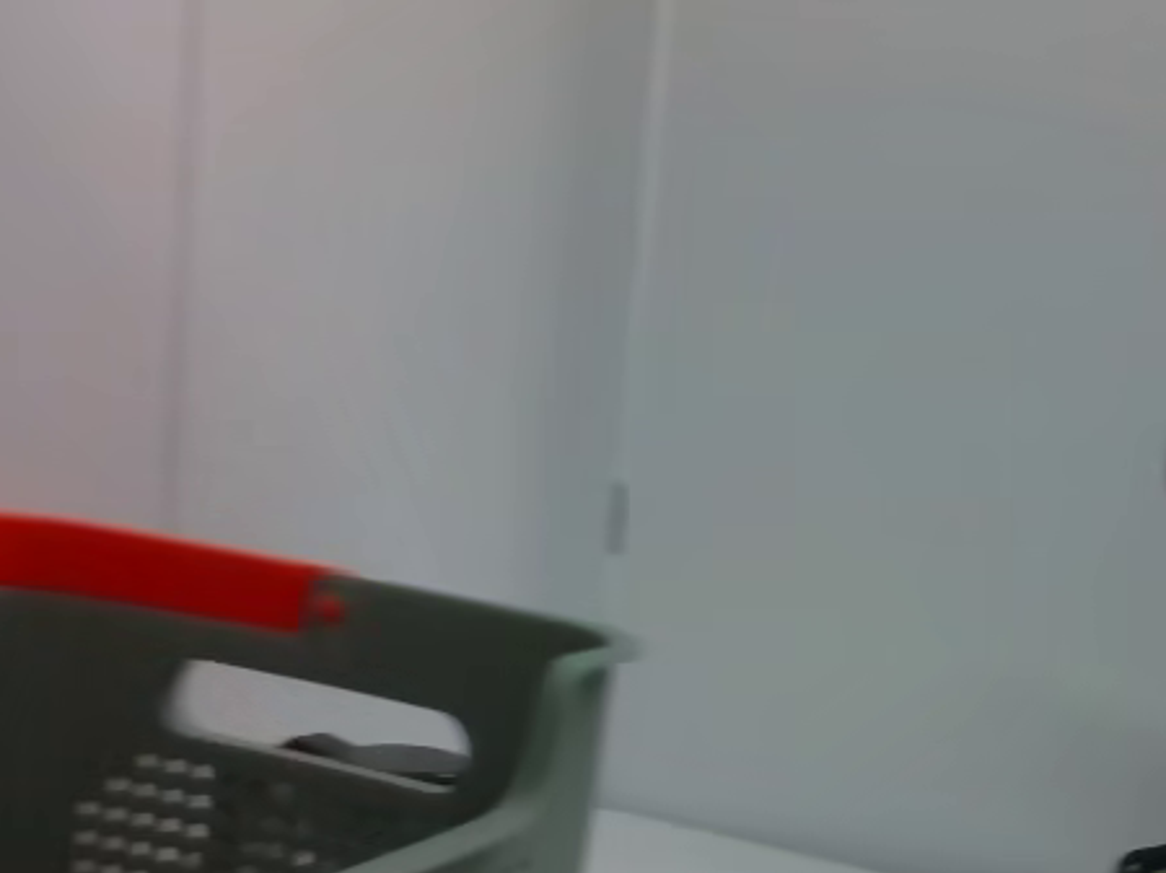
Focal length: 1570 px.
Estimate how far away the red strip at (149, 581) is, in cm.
51.6
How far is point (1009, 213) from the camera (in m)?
0.901
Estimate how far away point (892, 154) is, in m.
0.914
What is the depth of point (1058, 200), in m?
0.893
